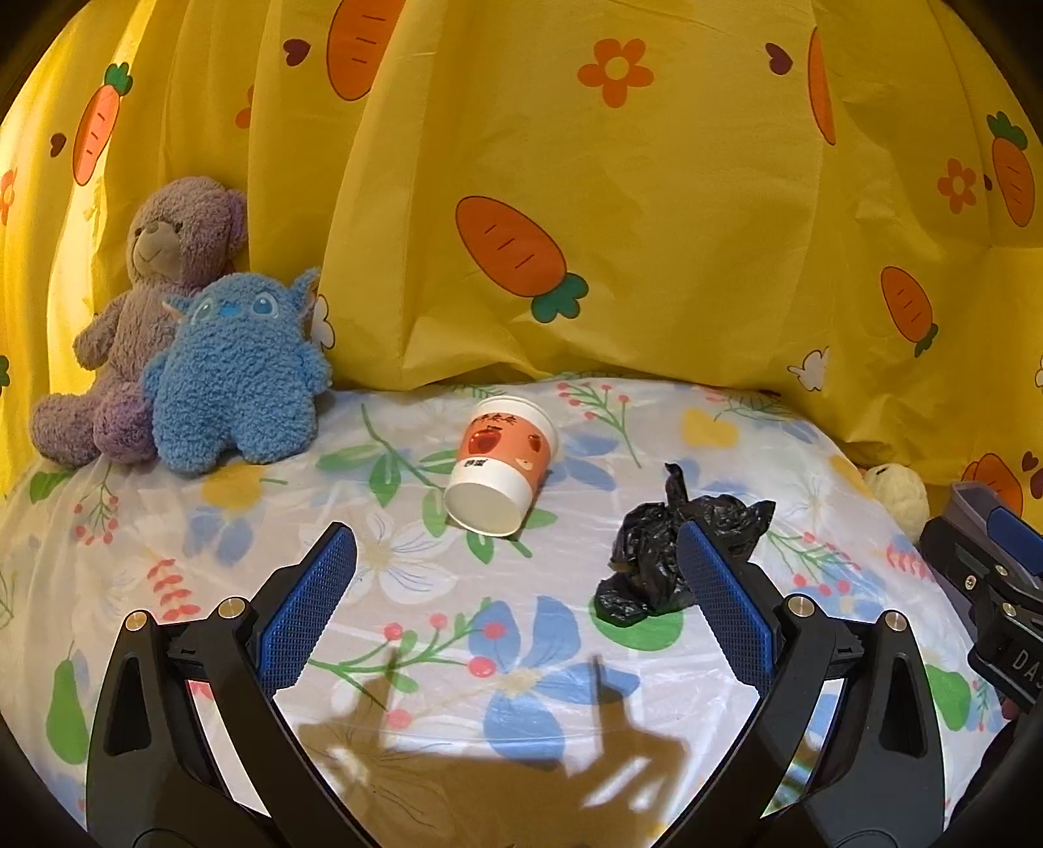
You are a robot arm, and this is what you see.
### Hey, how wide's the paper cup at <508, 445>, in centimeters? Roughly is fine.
6

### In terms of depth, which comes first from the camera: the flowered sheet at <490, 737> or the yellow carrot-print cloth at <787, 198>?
flowered sheet

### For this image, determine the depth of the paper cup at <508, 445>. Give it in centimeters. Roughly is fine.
26

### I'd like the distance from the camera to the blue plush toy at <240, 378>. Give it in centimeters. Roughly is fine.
28

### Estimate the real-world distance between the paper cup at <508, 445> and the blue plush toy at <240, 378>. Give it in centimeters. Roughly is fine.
24

